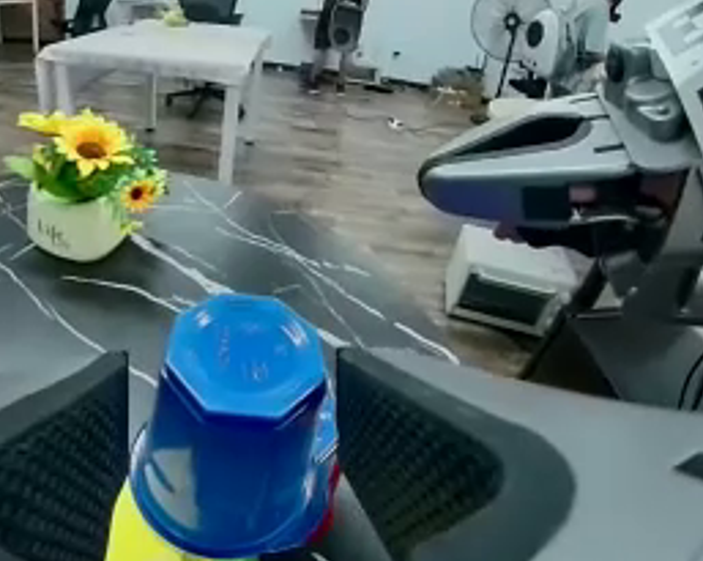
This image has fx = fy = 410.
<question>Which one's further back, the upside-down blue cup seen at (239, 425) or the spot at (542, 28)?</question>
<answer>the spot at (542, 28)</answer>
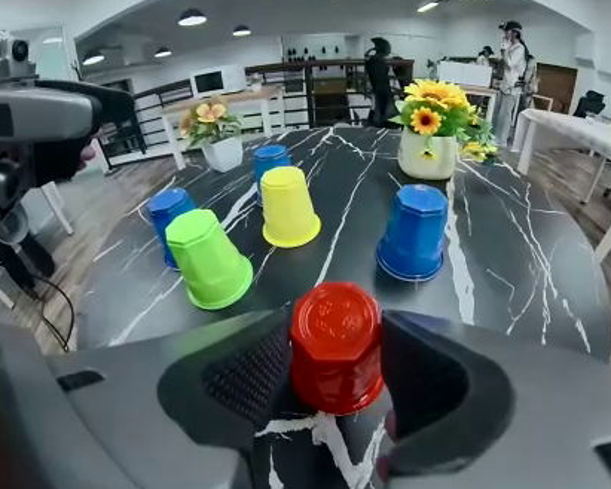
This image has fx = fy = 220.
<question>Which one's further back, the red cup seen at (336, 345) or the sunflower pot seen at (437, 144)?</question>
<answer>the sunflower pot</answer>
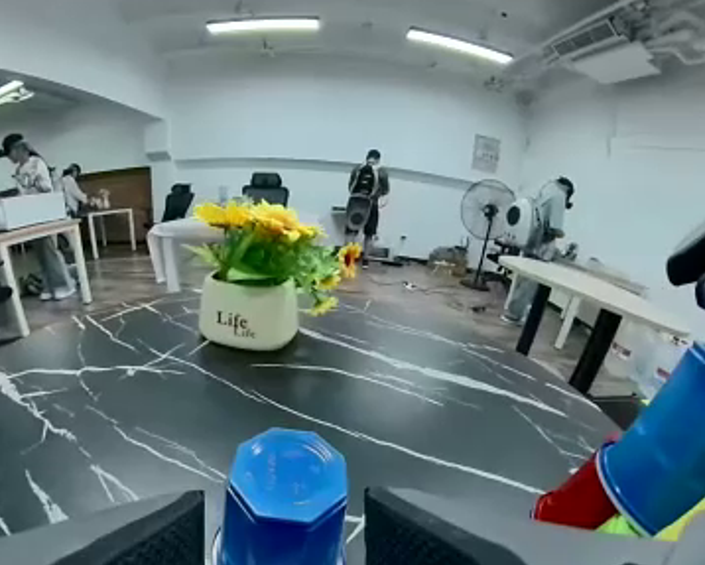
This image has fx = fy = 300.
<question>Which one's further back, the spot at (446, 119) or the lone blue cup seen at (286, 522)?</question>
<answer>the spot at (446, 119)</answer>
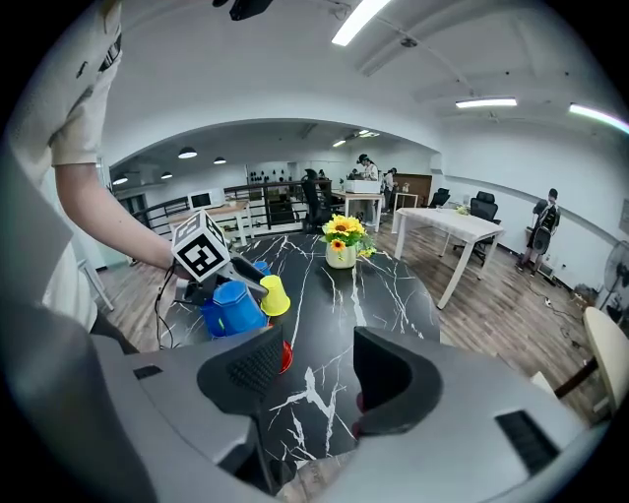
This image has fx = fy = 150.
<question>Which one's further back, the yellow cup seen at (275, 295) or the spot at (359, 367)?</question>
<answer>the yellow cup seen at (275, 295)</answer>
